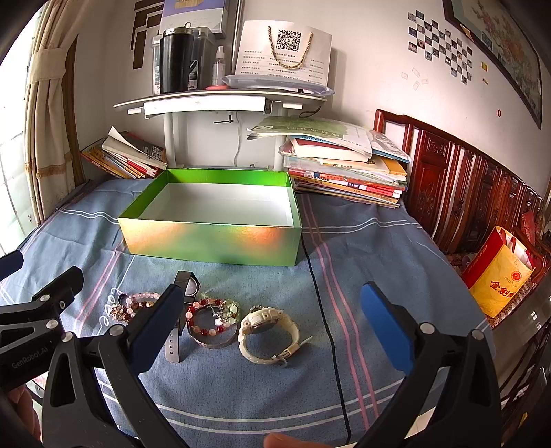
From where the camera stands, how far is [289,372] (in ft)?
0.595

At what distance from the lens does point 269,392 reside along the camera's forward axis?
16.1 centimetres

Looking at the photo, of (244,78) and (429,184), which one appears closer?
(244,78)

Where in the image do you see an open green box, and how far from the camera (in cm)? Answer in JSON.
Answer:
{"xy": [210, 237], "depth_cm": 27.7}

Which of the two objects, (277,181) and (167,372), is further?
(277,181)

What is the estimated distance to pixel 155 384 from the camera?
146 mm

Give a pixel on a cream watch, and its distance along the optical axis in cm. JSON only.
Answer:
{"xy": [267, 330], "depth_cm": 21.7}

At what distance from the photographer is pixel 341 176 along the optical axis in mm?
450

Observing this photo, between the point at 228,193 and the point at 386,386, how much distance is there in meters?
0.446

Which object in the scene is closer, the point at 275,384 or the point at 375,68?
the point at 275,384

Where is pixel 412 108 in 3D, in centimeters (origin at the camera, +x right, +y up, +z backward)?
(51.7, 42.5, -56.9)

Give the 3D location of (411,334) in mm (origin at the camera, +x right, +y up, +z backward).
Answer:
(54, -42, -61)

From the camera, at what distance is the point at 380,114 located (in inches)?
22.72

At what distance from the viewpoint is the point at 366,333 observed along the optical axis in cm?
21.8

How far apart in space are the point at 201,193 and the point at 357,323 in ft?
1.297

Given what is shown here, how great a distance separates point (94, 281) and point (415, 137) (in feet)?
3.282

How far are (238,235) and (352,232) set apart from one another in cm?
23.0

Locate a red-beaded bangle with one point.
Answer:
[211,324]

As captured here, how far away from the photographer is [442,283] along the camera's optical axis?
11.11 inches

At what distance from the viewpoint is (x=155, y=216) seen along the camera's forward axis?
370mm
